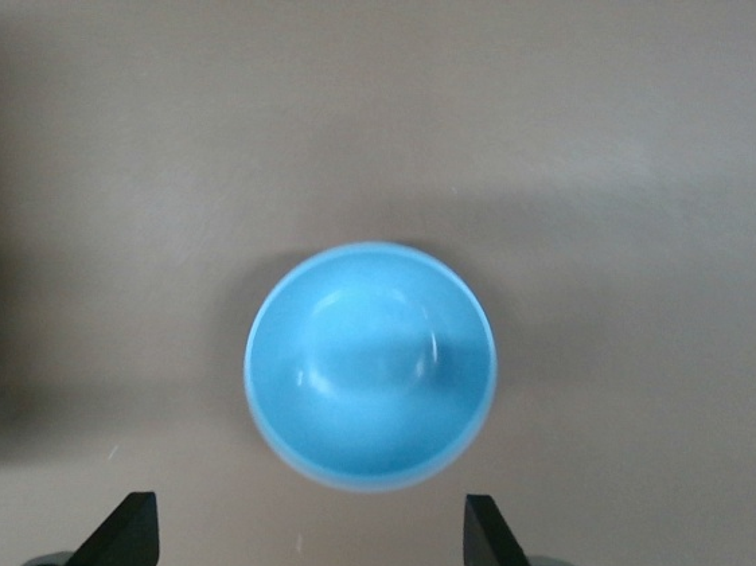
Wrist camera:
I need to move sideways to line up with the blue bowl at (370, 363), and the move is 2.6cm to the right.
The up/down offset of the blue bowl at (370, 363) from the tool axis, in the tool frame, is 2.8cm up.
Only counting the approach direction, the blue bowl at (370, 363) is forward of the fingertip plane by 15.0cm.
